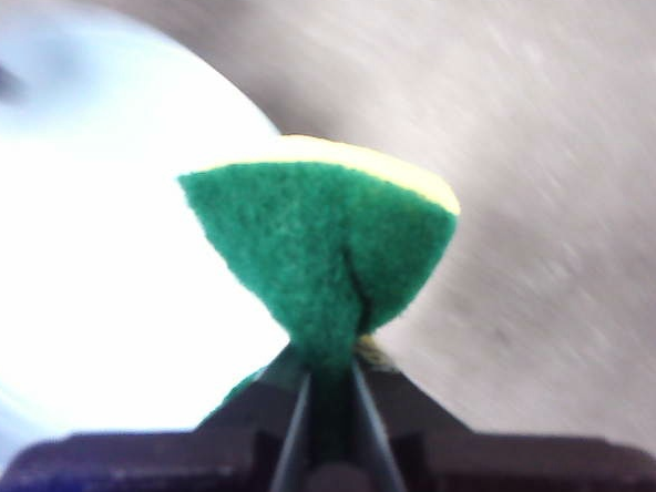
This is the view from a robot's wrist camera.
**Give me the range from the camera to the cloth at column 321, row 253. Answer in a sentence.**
I'd say 0.101 metres.

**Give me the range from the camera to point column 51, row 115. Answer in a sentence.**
I'd say 0.270 metres.

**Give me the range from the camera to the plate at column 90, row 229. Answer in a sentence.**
I'd say 0.253 metres.

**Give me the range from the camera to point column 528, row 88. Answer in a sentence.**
I'd say 0.291 metres.

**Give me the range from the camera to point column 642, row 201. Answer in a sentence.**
I'd say 0.270 metres.

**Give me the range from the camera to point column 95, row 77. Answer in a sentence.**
I'd say 0.278 metres.

